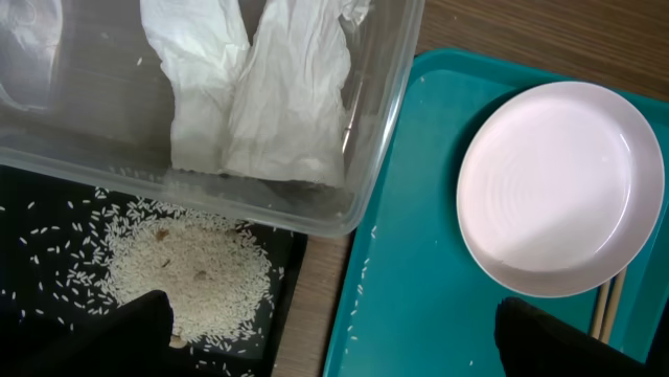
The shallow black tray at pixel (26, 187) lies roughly 31.5 cm from the fingertips.
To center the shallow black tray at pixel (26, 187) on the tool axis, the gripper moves 25.5 cm to the left and 4.9 cm down.
